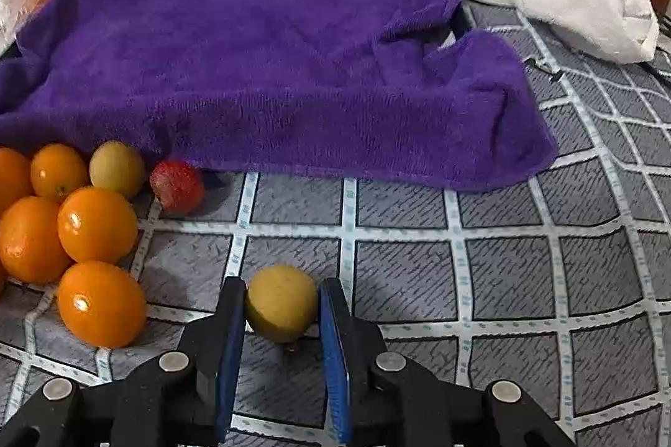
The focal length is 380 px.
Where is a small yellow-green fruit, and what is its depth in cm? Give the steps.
Position in the image: (282, 304)
Edges: (281, 264), (281, 344)
Size in pixels = 344 − 264 = 80 px
Actual size ≈ 2.4 cm
Distance from the camera = focal length × actual size ÷ size in pixels = 380 × 2.4 ÷ 80 = 11.4 cm
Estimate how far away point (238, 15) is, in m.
0.248
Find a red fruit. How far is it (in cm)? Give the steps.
Position in the image: (178, 186)
Edges: (149, 184), (206, 191)
Size in pixels = √((206 − 149)² + (191 − 184)²) = 57 px
Actual size ≈ 2.4 cm
Distance from the camera = focal length × actual size ÷ size in pixels = 380 × 2.4 ÷ 57 = 16.0 cm
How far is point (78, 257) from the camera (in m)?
0.135
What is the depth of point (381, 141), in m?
0.146
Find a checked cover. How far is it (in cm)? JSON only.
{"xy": [554, 267], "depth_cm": 11.9}
